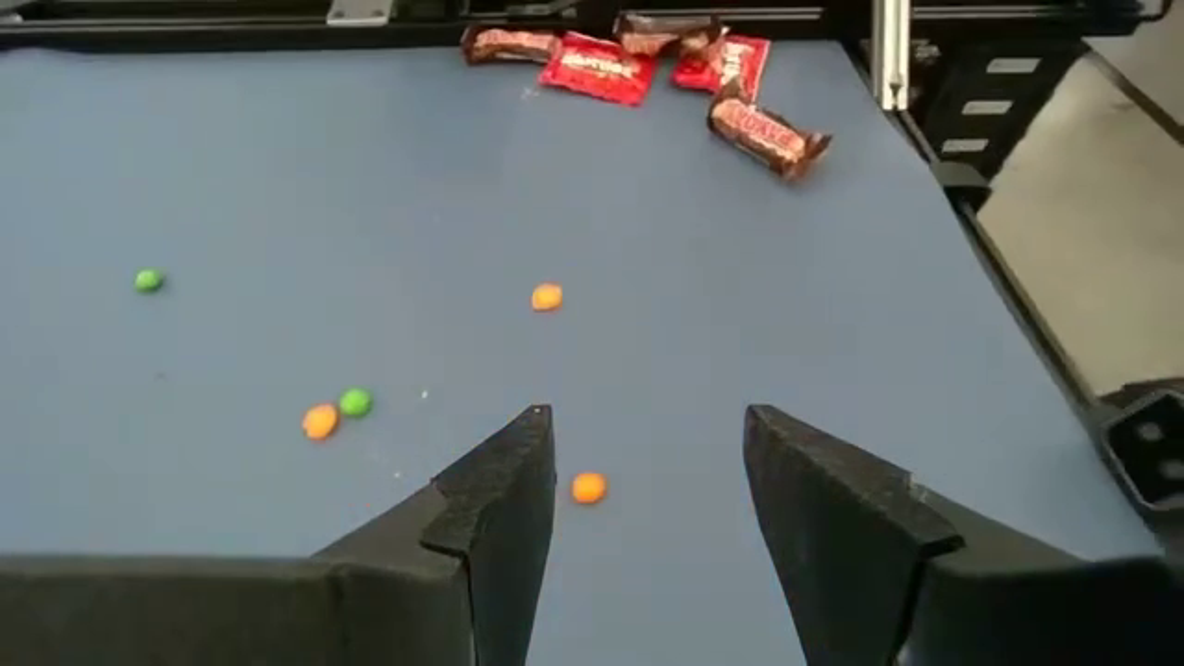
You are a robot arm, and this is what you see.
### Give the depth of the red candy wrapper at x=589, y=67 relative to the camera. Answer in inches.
19 inches

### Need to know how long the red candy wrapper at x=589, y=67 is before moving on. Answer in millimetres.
82 millimetres

